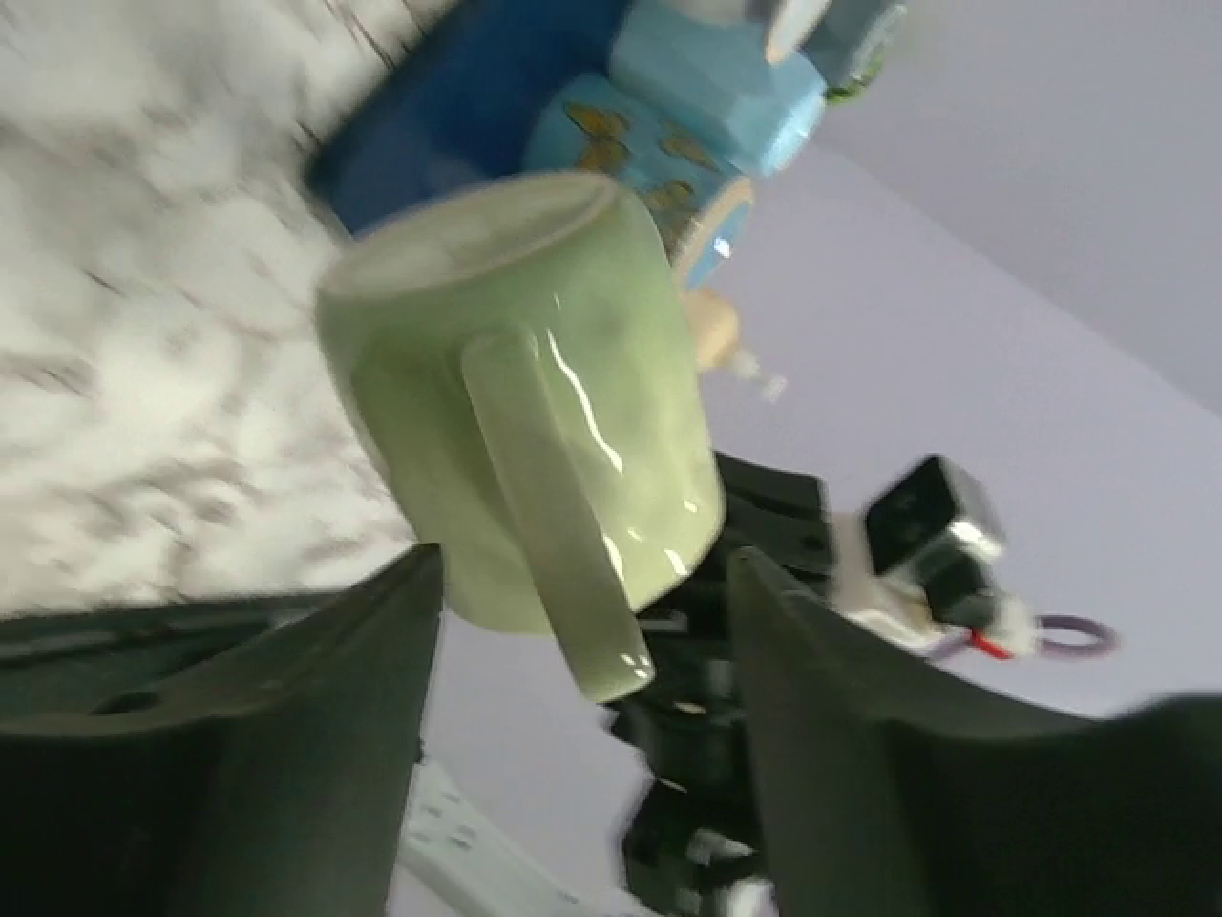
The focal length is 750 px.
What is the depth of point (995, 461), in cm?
85.0
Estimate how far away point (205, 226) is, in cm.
26.8
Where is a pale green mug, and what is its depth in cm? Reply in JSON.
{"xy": [503, 329], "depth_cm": 14.1}
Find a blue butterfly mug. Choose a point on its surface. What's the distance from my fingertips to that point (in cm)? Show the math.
Where the fingertips would meet: pixel (583, 562), depth ≈ 14.9 cm
Blue butterfly mug: pixel (600, 128), depth ≈ 40.4 cm
Forward = object depth − fingertip depth = 40.4 − 14.9 = 25.5 cm
Right of the fingertips ≈ -0.2 cm
Down from the fingertips ≈ -20.2 cm
Straight-line distance = √(forward² + right² + down²) = √(25.5² + (-0.2)² + (-20.2)²) = 32.5 cm
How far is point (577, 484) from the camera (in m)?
0.136
